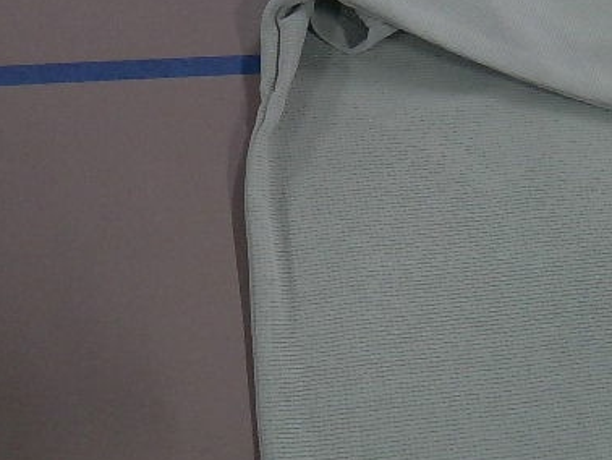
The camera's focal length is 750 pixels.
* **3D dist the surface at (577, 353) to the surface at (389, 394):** 89 mm.
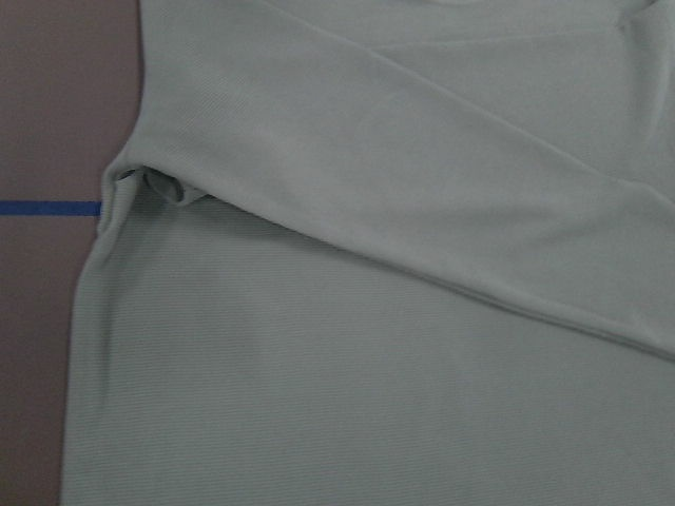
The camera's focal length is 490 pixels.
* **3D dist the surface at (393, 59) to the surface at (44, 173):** 268 mm.
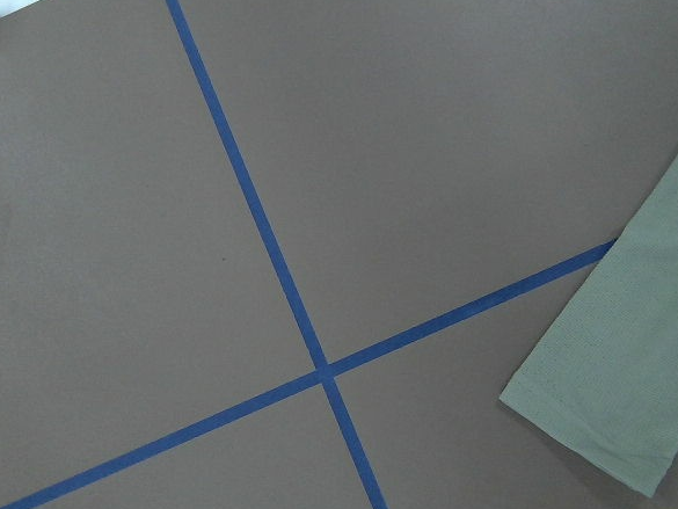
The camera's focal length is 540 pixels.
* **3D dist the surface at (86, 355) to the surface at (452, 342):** 284 mm.
